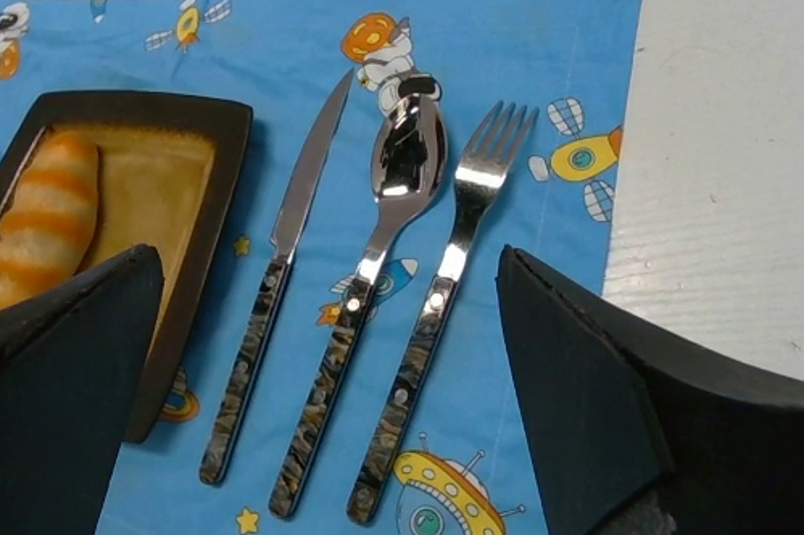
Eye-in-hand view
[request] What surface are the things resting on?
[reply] They are on a blue cloth with a cartoon space print, next to a bare white surface.
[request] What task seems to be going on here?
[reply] A gripper seems to be setting a place at a table or getting ready to pick up a utensil.
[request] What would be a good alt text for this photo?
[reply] A knife, a spoon and a fork with dark patterned handles lie beside a plate of bread, between two black gripper fingers.
[request] How far forward along the approach axis does the knife seen at 282,279 sit relative to the gripper's fingertips?
[reply] Around 3.7 in forward.
[request] Tell me which way, left or right, the TCP should go for the knife seen at 282,279.
[reply] That's left.
